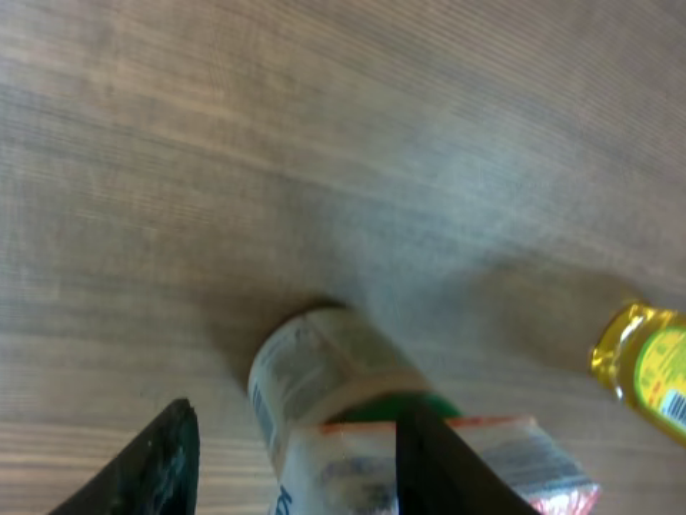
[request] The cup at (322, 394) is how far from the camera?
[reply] 15.2 centimetres
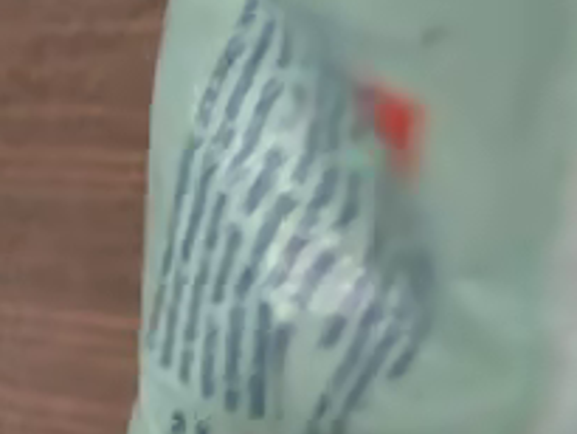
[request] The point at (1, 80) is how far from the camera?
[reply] 9.5 centimetres
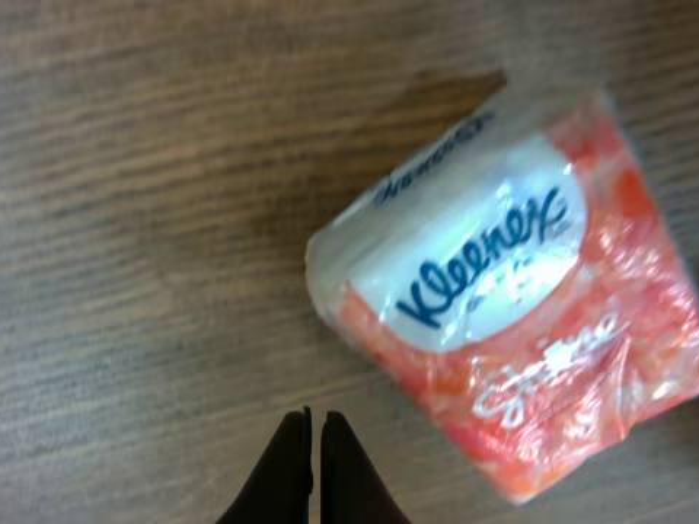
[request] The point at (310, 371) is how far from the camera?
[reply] 11.1 centimetres
